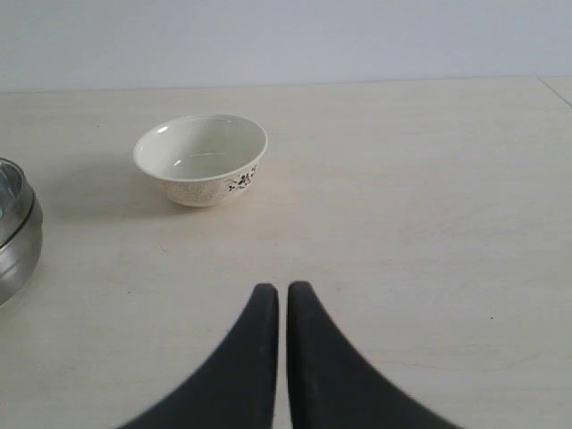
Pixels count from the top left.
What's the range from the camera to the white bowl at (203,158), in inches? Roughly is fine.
19 in
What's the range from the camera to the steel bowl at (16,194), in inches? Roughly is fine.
13 in
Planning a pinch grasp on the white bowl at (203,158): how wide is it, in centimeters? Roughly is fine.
11 cm
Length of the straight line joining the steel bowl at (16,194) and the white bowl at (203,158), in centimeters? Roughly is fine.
19 cm
